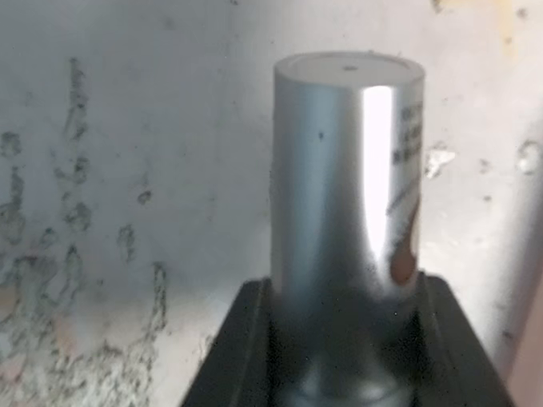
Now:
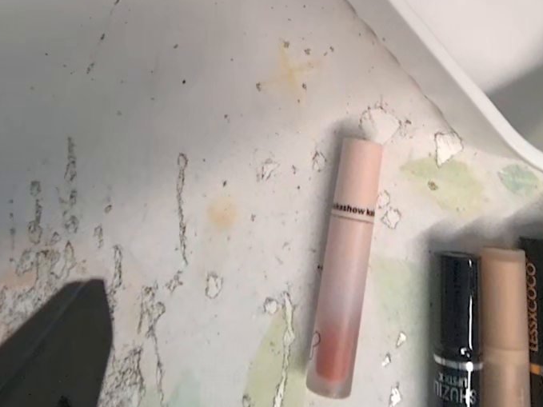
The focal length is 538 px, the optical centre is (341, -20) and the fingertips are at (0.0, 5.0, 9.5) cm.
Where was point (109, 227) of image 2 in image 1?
[145, 229]
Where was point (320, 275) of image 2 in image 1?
[511, 351]
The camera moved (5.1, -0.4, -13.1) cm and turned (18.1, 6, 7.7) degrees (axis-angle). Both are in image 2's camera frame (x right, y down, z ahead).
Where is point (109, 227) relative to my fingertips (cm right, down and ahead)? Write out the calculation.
Match in image 1: (145, 229)
Lens distortion: small
Corrected for the turn = (145, 229) rotated by (-18.1, -6, -7.7) degrees = (78, 542)
Shift in y = 542 − 227 = 315 px
Pixels from centre = 542 − (-20) = 562 px
Depth = (focal length × move down − pixels from centre × move ahead) ÷ shift = (538 × (-0.4) − 562 × (-13.1)) ÷ 315 = (-215.2 − (-7362.2)) ÷ 315 = 7147 ÷ 315 = 22.7 cm
Right of the camera ≈ -9.8 cm
Down from the camera ≈ 9.7 cm
From the fingertips = (right, down, depth) − fingertips = (-9.8, 9.7, 22.7) − (0.0, 5.0, 9.5) = (-9.8, 4.7, 13.2) cm
Between the fingers? no
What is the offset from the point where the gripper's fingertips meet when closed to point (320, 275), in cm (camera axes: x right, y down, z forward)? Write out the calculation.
Match in image 1: (511, 351)
Lens distortion: small
Corrected for the turn = (511, 351) rotated by (-18.1, -6, -7.7) degrees = (571, 624)
Shift in y = 624 − 275 = 349 px
Pixels from centre = 624 − (-20) = 644 px
Depth = (focal length × move down − pixels from centre × move ahead) ÷ shift = (538 × (-0.4) − 644 × (-13.1)) ÷ 349 = (-215.2 − (-8436.4)) ÷ 349 = 8221.2 ÷ 349 = 23.6 cm
Right of the camera ≈ -0.9 cm
Down from the camera ≈ 12.0 cm
From the fingertips = (right, down, depth) − fingertips = (-0.9, 12.0, 23.6) − (0.0, 5.0, 9.5) = (-0.9, 7.0, 14.1) cm
Between the fingers? no
